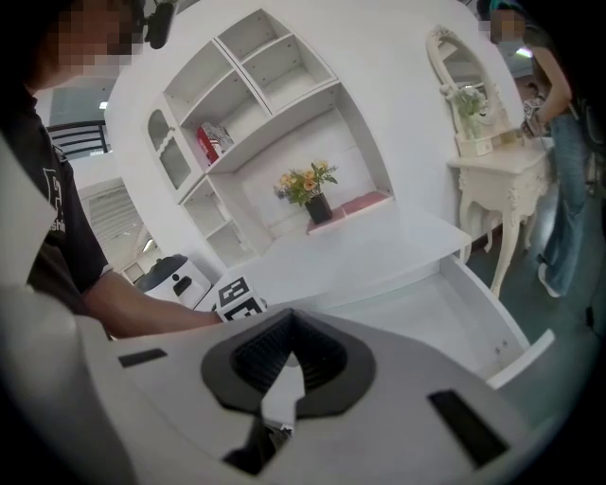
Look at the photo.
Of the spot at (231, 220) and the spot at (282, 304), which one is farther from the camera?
The spot at (231, 220), it's more distant.

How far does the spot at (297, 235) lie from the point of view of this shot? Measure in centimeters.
Its depth is about 76.3 centimeters.

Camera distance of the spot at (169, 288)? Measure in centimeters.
75.7 centimeters.

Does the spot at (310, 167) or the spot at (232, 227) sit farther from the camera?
the spot at (232, 227)

